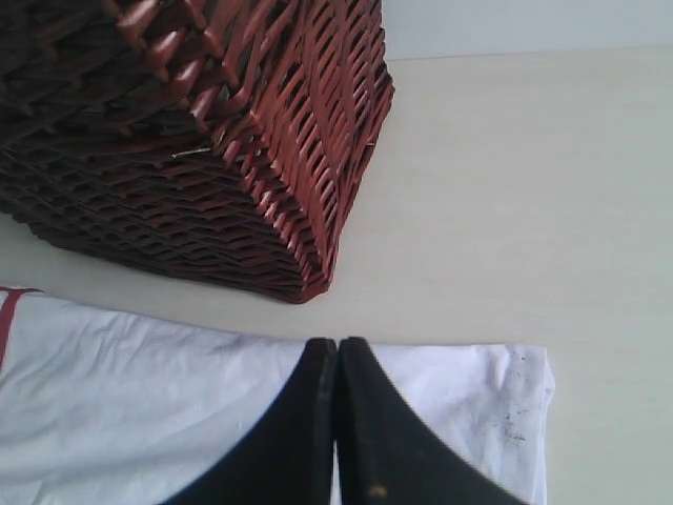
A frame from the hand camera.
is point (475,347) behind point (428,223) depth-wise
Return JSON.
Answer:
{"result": false}
